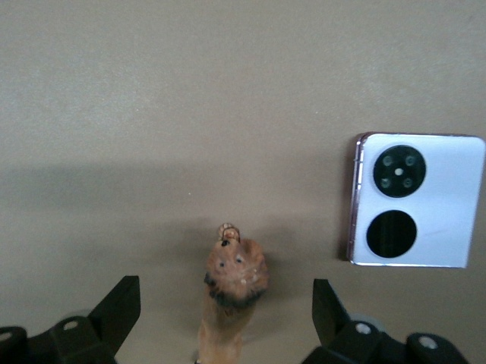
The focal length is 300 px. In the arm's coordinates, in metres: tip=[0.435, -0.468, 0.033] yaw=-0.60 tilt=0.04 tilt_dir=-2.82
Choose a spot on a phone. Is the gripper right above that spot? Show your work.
Phone: pixel (418, 181)
Where the gripper would land: (226, 296)
Offset right in the image: about 0.116 m
Offset up in the image: about 0.060 m
Image right, in the arm's axes = (cos(yaw), sin(yaw)) = (cos(-0.60), sin(-0.60)) = (0.825, -0.565)
Image up, in the arm's axes = (-sin(yaw), cos(yaw)) = (0.565, 0.825)
Move = offset right * image right + offset up * image up = 0.116 * (0.825, -0.565) + 0.060 * (0.565, 0.825) = (0.130, -0.016) m
Target = tip + move = (0.435, -0.468) + (0.130, -0.016) = (0.565, -0.484) m
Distance to move = sqrt(0.130^2 + (-0.016)^2) = 0.131 m
Lined up (within 0.02 m)? 0.131 >= 0.02, so no
